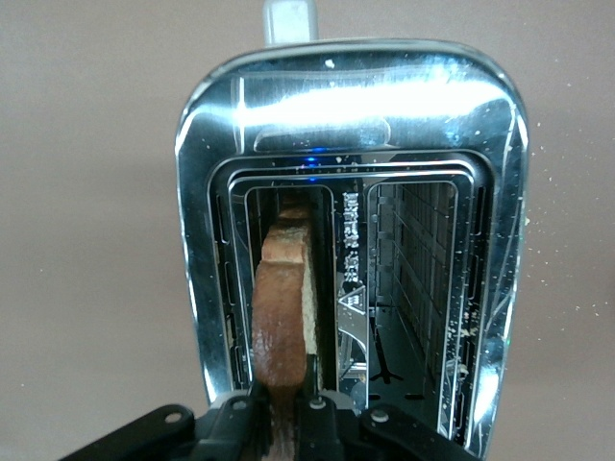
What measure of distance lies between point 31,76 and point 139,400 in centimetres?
33.8

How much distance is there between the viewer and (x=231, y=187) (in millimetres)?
154

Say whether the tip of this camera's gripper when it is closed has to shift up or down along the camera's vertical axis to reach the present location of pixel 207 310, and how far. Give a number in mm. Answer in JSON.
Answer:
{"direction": "up", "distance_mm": 27}

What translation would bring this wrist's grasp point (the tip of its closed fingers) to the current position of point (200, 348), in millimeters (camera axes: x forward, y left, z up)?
(16, 43, 7)

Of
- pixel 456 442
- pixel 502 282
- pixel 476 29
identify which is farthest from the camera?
pixel 476 29

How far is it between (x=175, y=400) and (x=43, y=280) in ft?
0.610

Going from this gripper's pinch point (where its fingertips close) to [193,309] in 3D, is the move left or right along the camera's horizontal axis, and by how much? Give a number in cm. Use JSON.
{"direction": "left", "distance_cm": 4.4}

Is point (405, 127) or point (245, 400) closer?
point (245, 400)

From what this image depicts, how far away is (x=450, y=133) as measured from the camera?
145 mm

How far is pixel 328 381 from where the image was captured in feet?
0.605

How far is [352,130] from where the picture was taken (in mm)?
145

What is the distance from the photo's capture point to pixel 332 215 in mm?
158

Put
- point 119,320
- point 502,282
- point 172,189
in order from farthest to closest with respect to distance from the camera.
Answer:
1. point 119,320
2. point 172,189
3. point 502,282

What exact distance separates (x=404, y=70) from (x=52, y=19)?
0.315m

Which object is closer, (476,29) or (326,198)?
(326,198)

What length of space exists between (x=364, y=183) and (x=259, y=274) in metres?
0.056

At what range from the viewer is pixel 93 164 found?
336 mm

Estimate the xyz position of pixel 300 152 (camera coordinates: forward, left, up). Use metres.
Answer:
(0.148, 0.004, 0.033)

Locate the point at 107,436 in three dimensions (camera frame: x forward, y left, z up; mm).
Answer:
(102, 56, -56)

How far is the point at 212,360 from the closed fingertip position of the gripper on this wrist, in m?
0.040

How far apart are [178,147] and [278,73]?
5.0 cm

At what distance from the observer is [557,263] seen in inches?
13.91

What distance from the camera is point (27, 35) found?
0.306 meters

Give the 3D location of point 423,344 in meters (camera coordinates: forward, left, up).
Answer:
(0.222, -0.067, -0.066)

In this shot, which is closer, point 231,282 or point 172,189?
point 231,282

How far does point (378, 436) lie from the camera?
0.102 meters

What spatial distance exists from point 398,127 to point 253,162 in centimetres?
5.9
